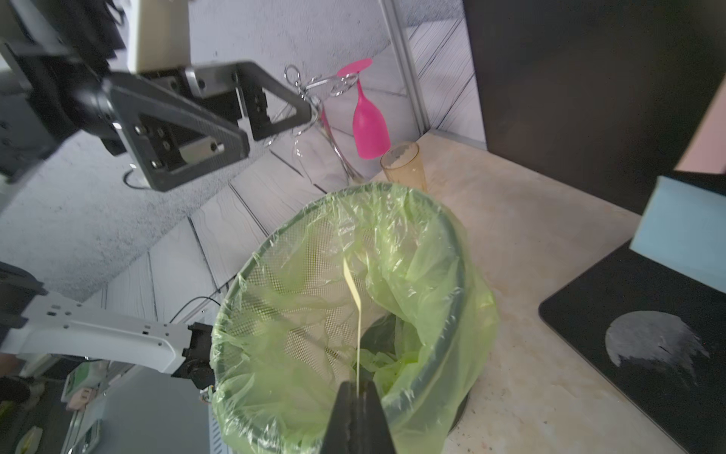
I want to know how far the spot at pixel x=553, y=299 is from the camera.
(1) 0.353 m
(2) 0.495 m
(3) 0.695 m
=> (1) 0.353 m
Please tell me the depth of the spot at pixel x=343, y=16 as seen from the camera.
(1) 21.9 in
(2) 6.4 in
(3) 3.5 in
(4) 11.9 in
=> (1) 21.9 in
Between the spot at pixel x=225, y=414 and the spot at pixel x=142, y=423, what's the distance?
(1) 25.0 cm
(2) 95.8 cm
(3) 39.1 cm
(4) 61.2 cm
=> (4) 61.2 cm
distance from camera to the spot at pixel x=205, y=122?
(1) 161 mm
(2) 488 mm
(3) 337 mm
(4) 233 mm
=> (1) 161 mm
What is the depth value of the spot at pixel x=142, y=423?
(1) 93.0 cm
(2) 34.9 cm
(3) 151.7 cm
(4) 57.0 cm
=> (4) 57.0 cm
